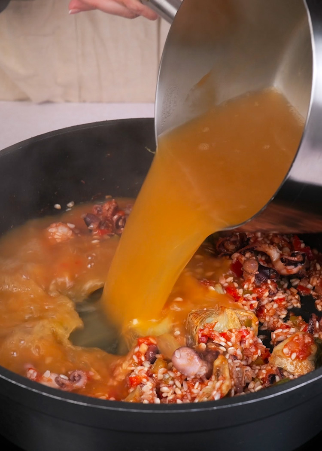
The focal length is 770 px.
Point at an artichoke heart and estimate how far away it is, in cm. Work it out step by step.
Location: (218, 321)
Edges: (186, 325), (256, 316)
Size in pixels = sqrt((256 - 186)**2 + (325 - 316)**2) = 71 px
Physical size ~ 5.0 cm
Distance from the camera = focal length * physical size / size in pixels = 770 * 5.0 / 71 = 54.2 cm
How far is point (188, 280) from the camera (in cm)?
59.6
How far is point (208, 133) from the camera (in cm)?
53.3
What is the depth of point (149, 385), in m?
0.507
